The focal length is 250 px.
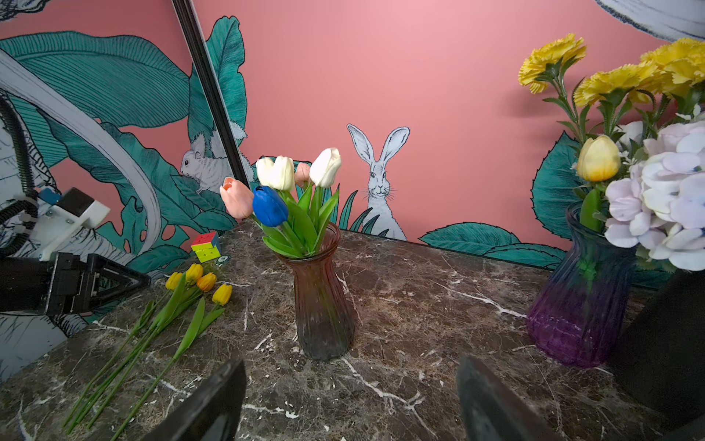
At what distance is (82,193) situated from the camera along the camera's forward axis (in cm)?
33.2

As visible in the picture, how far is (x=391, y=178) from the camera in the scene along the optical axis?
0.667 metres

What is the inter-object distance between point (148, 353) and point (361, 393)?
429 millimetres

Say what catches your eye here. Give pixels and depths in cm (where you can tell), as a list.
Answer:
- brown glass vase [322,301]
- purple vase [579,321]: 34.6 cm

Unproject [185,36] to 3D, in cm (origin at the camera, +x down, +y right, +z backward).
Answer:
(-50.5, -46.5, -70.2)

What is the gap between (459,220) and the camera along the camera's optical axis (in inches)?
24.92

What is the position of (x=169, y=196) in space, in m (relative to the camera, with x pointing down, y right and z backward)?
(-0.083, -0.530, -0.725)

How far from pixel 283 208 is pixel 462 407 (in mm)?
225

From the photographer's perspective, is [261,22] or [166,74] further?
[166,74]

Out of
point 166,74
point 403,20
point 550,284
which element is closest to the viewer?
point 550,284

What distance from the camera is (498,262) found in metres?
0.586

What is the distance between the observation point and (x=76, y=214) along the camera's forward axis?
0.320m

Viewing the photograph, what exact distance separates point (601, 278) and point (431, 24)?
0.488m

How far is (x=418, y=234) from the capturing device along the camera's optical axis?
2.324ft

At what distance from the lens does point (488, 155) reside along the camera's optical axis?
53.7cm

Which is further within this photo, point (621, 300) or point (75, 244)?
point (75, 244)

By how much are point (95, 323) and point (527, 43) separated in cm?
104.3

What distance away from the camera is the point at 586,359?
0.361 metres
